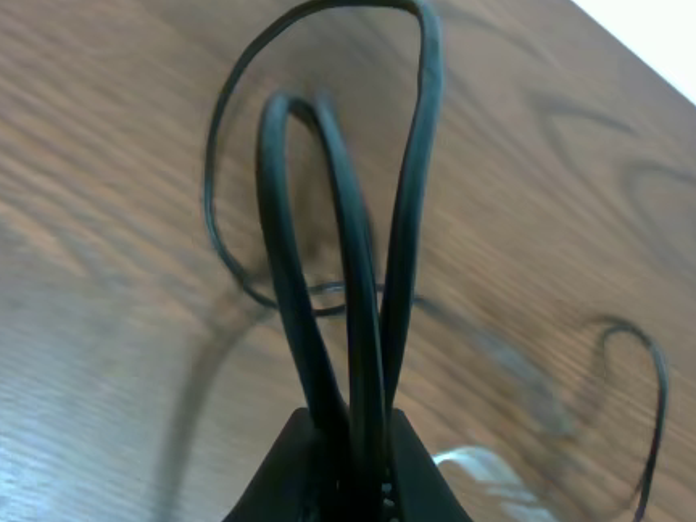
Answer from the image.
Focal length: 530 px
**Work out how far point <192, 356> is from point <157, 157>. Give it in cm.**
approx. 10.8 cm

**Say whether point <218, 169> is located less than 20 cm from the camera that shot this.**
no

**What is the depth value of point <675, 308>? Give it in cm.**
approx. 41.0 cm

